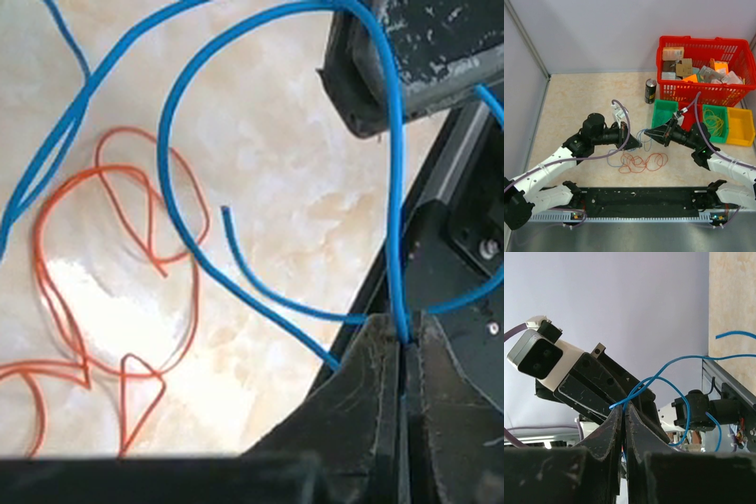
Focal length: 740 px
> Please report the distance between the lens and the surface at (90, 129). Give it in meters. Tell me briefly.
It's 0.358 m away.
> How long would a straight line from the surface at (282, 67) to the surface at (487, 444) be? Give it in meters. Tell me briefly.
Somewhere around 0.369 m.
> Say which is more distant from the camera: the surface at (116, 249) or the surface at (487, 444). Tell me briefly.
That would be the surface at (116, 249).
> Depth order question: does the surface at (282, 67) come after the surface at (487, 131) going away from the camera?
No.
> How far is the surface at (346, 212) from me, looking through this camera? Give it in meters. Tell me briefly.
Depth: 0.429 m.
